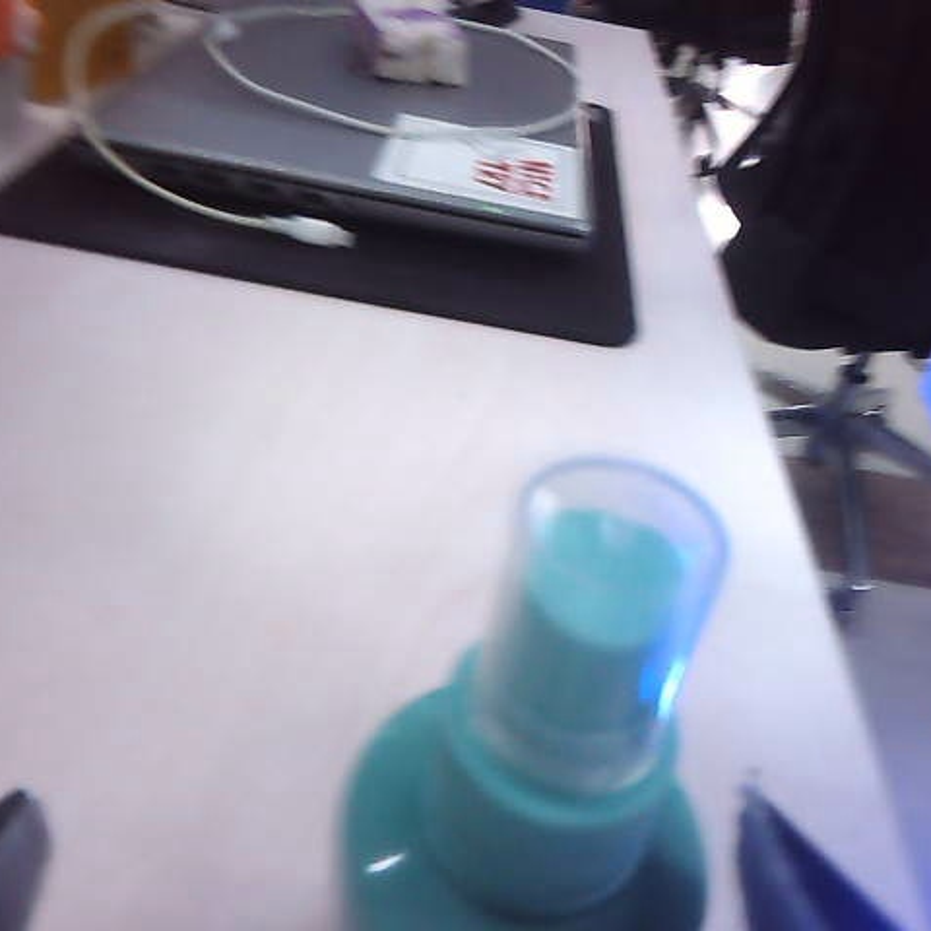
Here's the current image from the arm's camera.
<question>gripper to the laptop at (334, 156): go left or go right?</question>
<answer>Left</answer>
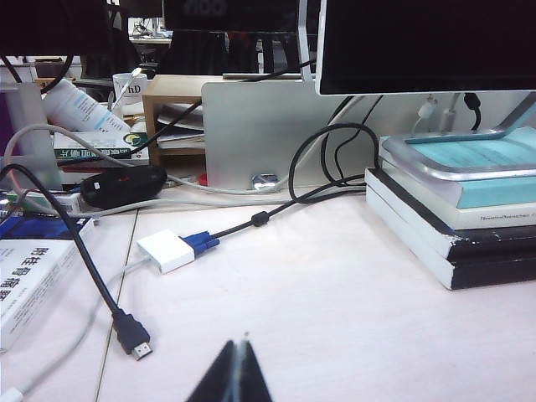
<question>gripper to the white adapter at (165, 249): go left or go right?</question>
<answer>Left</answer>
